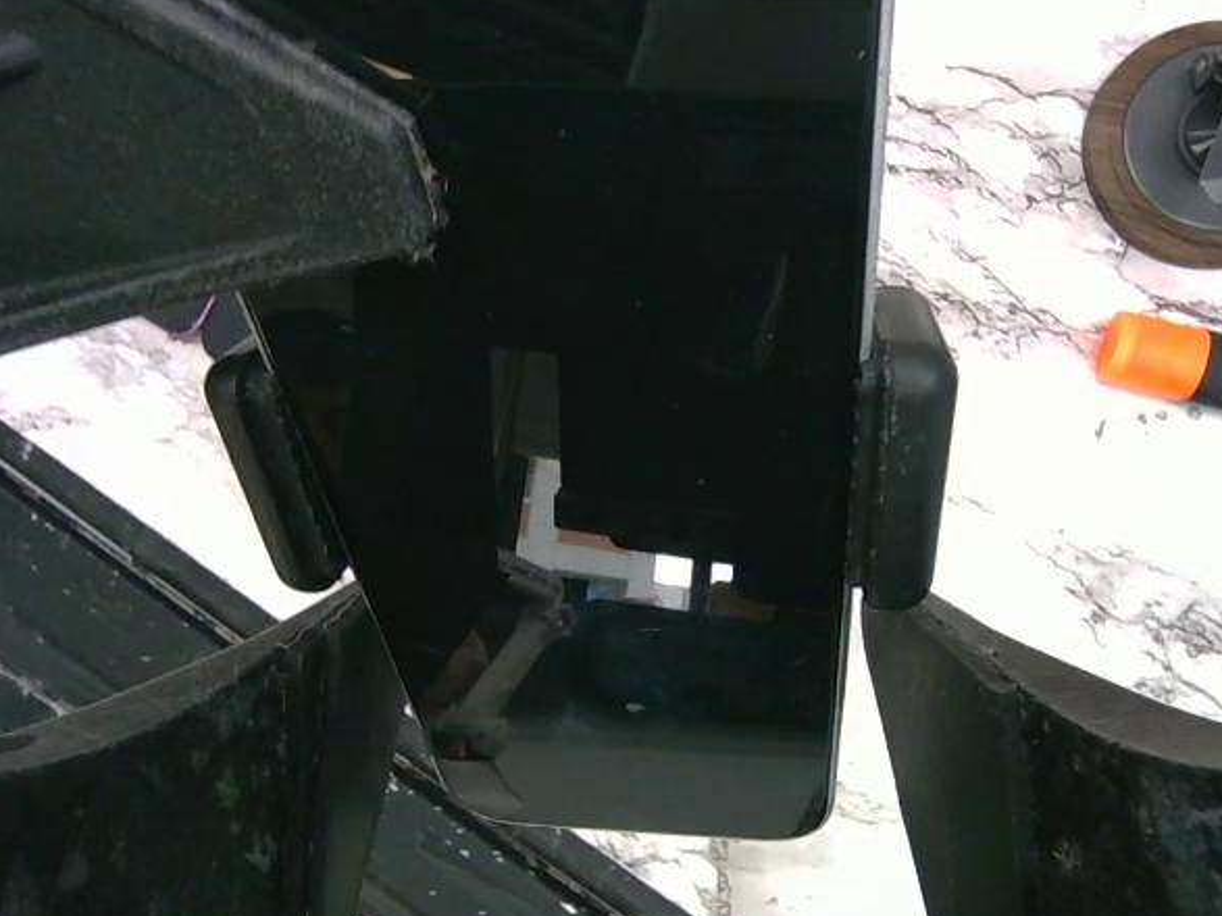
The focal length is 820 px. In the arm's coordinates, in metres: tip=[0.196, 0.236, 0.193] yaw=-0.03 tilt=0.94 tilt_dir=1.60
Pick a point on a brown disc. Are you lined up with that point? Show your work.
Brown disc: pixel (1146, 227)
Where the gripper would land if lowered straight down: (636, 591)
Error right in the image: about 0.174 m
Error up in the image: about 0.125 m
Image right, in the arm's axes = (cos(yaw), sin(yaw)) = (cos(-0.03), sin(-0.03)) = (1.000, -0.030)
Image up, in the arm's axes = (-sin(yaw), cos(yaw)) = (0.030, 1.000)
Move = error right * image right + error up * image up = 0.174 * (1.000, -0.030) + 0.125 * (0.030, 1.000) = (0.178, 0.120) m
Target = tip + move = (0.196, 0.236) + (0.178, 0.120) = (0.374, 0.356) m
Distance to move = sqrt(0.178^2 + 0.120^2) = 0.215 m
Lined up (within 0.02 m)? 0.215 >= 0.02, so no
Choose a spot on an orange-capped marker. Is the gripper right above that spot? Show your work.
Orange-capped marker: pixel (1164, 359)
Where the gripper would land if lowered straight down: (636, 591)
Error right in the image: about 0.175 m
Error up in the image: about 0.073 m
Image right, in the arm's axes = (cos(yaw), sin(yaw)) = (cos(-0.03), sin(-0.03)) = (1.000, -0.030)
Image up, in the arm's axes = (-sin(yaw), cos(yaw)) = (0.030, 1.000)
Move = error right * image right + error up * image up = 0.175 * (1.000, -0.030) + 0.073 * (0.030, 1.000) = (0.177, 0.068) m
Target = tip + move = (0.196, 0.236) + (0.177, 0.068) = (0.373, 0.304) m
Distance to move = sqrt(0.177^2 + 0.068^2) = 0.190 m
Lined up (within 0.02 m)? 0.190 >= 0.02, so no
